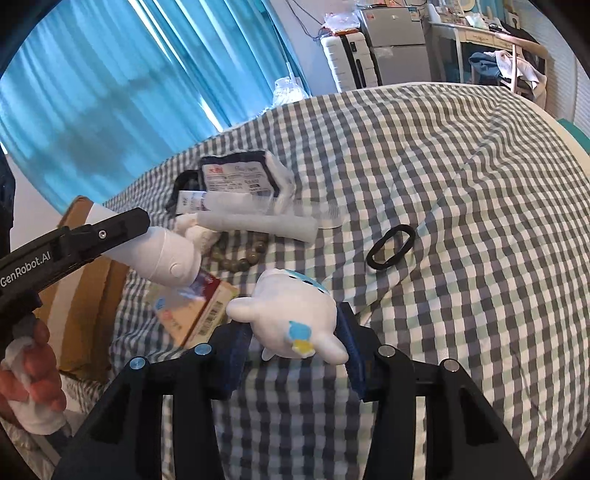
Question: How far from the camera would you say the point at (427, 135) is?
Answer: 21.5 cm

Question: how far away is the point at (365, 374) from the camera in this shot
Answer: 6.5 cm

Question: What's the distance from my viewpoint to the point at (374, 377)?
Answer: 6.4 cm

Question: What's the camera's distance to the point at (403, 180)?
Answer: 20.4 cm

